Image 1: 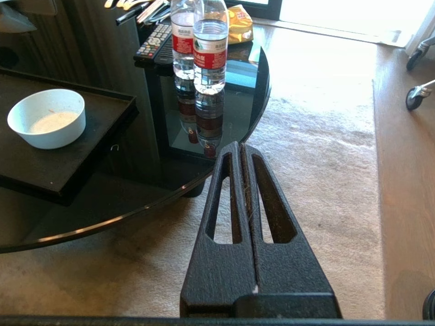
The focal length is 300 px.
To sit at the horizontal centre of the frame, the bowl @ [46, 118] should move right.
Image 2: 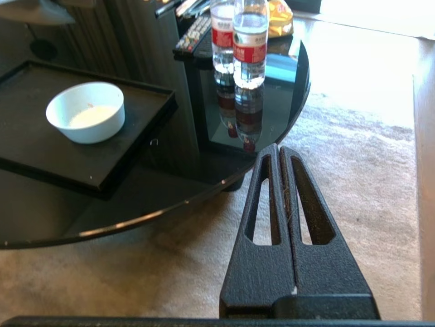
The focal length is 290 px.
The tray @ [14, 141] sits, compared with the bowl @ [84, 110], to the left in the photo.
